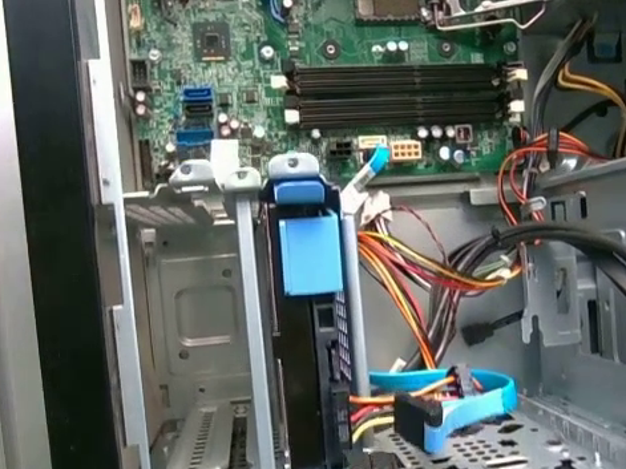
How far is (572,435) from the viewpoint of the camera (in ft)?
0.824

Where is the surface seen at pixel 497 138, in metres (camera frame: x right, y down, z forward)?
(0.120, -0.062, 0.341)

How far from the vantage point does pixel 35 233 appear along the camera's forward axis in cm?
15.7

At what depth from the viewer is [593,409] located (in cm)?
28.8

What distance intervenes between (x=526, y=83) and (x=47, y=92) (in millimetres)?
296

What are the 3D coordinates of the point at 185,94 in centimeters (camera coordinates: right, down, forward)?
(-7.4, -8.0, 31.3)

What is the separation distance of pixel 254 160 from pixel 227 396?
0.482ft

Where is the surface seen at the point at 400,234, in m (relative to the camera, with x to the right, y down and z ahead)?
(0.057, 0.000, 0.342)

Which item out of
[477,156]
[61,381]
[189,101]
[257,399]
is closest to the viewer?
[61,381]

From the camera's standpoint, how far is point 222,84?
32.1 centimetres

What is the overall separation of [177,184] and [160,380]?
18.5 centimetres

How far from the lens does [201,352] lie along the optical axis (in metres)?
0.326

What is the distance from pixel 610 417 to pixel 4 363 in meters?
0.353

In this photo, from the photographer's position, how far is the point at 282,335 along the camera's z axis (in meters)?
0.184

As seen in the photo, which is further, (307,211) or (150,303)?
(150,303)

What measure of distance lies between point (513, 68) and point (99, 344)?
293 mm

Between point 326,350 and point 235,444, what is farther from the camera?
point 235,444

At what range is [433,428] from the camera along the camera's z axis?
0.470 feet

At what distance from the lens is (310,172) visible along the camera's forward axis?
0.182 metres

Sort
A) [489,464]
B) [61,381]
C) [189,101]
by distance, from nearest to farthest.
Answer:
[61,381], [489,464], [189,101]

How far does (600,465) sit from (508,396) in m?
0.097

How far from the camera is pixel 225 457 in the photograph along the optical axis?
0.747 feet

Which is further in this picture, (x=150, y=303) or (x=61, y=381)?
(x=150, y=303)
